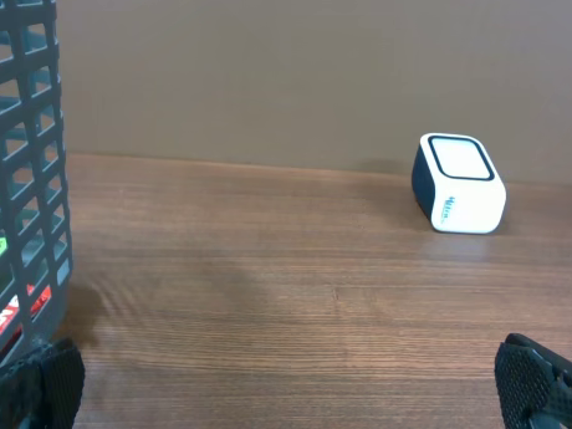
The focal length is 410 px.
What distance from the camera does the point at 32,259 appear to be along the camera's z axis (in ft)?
0.826

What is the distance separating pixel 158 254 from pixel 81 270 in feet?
0.235

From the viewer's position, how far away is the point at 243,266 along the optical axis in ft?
1.328

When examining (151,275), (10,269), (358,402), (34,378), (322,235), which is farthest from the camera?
(322,235)

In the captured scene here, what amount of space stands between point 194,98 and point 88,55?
148 mm

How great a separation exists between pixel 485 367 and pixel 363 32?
42.9cm

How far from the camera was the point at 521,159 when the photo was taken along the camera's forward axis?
63.3 centimetres

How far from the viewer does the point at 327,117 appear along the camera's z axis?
0.594 meters

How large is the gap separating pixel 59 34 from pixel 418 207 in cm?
53.1

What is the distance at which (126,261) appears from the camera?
1.309 feet

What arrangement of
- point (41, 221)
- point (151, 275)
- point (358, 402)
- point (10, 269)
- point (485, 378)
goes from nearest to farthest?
point (10, 269), point (41, 221), point (358, 402), point (485, 378), point (151, 275)

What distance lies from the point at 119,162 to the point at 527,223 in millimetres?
578

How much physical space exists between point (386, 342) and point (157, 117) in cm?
45.0

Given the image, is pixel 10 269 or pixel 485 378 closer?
pixel 10 269

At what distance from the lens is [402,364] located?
31.3 centimetres

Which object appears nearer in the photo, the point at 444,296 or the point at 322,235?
the point at 444,296

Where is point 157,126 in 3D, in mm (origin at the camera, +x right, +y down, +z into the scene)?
(-190, -130, 598)

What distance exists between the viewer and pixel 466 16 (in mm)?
526

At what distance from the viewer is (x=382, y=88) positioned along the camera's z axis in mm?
574

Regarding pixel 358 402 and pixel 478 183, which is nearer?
pixel 358 402

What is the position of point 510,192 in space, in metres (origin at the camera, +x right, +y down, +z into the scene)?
(0.345, -0.034, 0.612)

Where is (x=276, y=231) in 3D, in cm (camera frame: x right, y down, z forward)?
(-1.0, 2.0, 46.5)

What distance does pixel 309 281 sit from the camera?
39.3 cm
